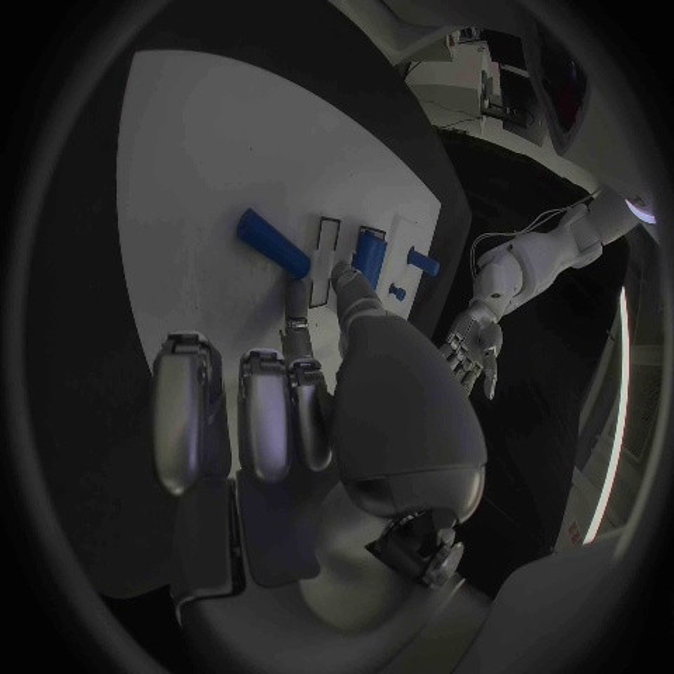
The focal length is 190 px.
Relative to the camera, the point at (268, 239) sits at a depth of 0.103 meters.
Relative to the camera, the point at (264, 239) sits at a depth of 0.102 meters.
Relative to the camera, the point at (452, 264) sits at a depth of 0.521 meters.
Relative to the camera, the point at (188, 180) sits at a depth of 0.068 meters.
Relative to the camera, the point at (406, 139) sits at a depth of 0.165 meters.
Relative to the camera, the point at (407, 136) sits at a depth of 0.165 meters.
